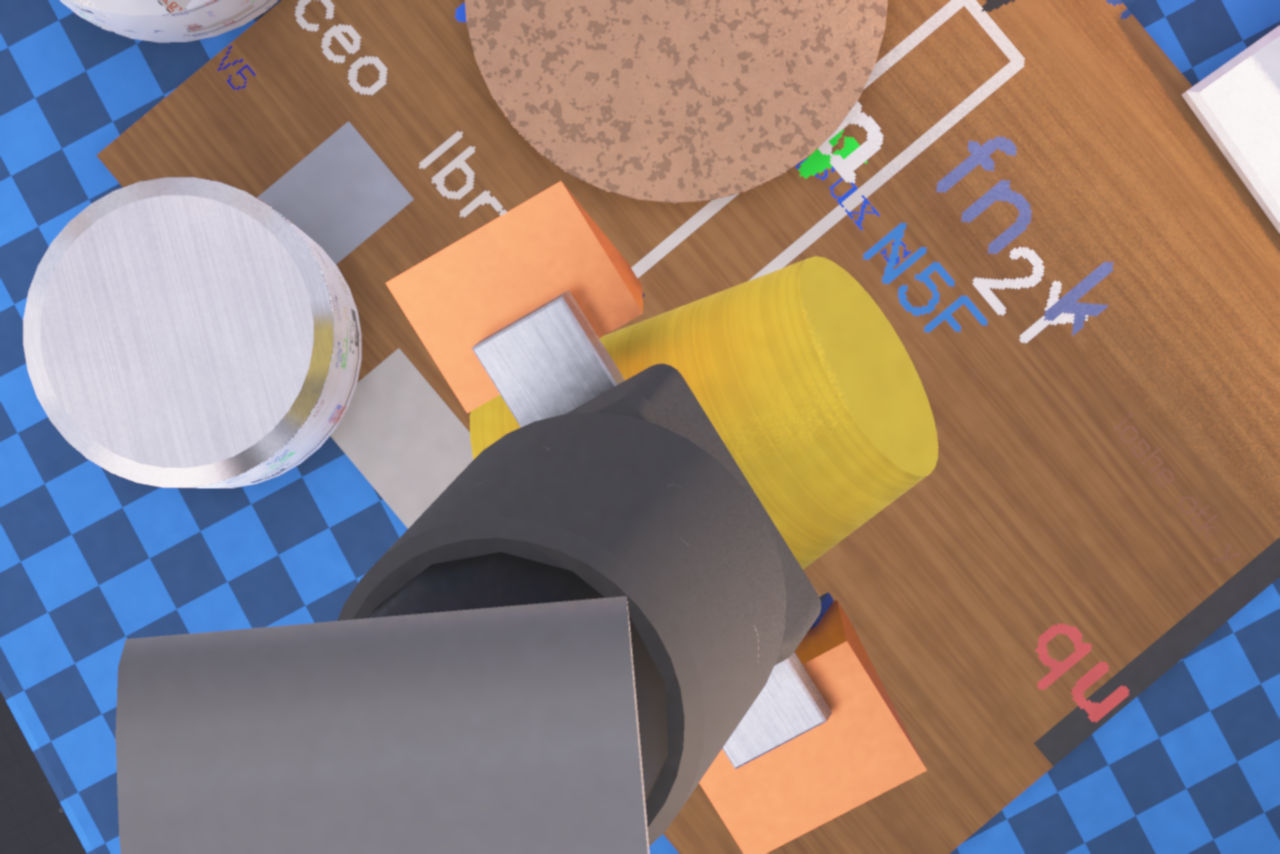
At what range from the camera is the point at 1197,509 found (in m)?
1.24

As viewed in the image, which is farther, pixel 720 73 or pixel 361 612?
pixel 720 73

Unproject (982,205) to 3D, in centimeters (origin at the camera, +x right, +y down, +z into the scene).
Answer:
(8.0, -5.2, 124.4)

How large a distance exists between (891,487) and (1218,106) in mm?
176

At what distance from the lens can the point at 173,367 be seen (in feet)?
3.68

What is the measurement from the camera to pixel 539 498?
3.202 feet

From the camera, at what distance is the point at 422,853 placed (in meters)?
0.87

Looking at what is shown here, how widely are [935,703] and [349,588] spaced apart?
0.459 feet

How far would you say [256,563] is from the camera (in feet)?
4.08

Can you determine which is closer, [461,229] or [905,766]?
[905,766]

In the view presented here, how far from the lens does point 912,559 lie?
1.24m

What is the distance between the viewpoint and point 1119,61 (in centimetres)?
124.5

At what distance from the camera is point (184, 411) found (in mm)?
1121

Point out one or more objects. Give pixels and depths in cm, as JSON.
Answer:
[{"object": "can", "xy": [191, 336], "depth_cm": 112.2}]

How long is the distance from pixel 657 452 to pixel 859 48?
0.828 feet

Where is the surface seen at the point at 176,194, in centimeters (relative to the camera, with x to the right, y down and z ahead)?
(-9.8, -4.9, 112.2)

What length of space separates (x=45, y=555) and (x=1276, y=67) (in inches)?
12.17
